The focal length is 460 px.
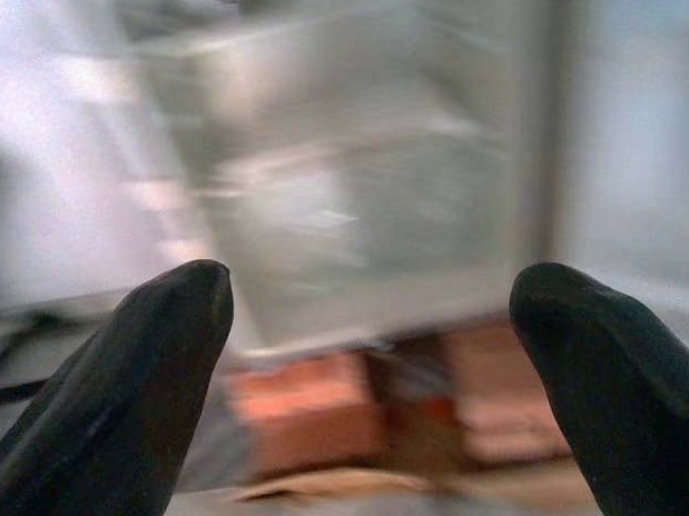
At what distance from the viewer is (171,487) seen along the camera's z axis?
74mm

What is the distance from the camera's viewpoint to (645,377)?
6.0 centimetres

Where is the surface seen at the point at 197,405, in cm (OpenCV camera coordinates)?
(-2.7, 2.7, 8.5)

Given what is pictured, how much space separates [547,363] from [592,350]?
0.017 m

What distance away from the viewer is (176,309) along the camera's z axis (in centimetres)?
7.2

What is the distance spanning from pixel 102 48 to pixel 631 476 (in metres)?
0.530

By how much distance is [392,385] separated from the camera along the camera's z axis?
79.1 cm

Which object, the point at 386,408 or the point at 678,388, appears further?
the point at 386,408

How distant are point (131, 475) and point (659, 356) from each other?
73mm

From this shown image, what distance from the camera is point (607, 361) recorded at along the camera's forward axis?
0.222ft

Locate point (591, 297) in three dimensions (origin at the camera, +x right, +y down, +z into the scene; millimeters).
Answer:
(41, 7, 75)

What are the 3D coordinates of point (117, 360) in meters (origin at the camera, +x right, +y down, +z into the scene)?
(-0.031, 0.014, 0.061)

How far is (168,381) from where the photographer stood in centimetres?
6.9

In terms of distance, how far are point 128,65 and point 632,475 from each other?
0.537 meters

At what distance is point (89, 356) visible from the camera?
0.204 ft

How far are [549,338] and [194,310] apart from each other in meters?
0.065

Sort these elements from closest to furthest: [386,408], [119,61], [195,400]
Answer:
[195,400] → [119,61] → [386,408]

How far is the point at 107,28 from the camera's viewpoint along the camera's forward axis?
0.433m

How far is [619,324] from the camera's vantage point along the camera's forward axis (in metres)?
0.068

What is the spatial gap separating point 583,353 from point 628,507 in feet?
0.074

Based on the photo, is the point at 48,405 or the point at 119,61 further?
the point at 119,61

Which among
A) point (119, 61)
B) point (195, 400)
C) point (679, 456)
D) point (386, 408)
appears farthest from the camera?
point (386, 408)

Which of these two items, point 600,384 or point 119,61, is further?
point 119,61
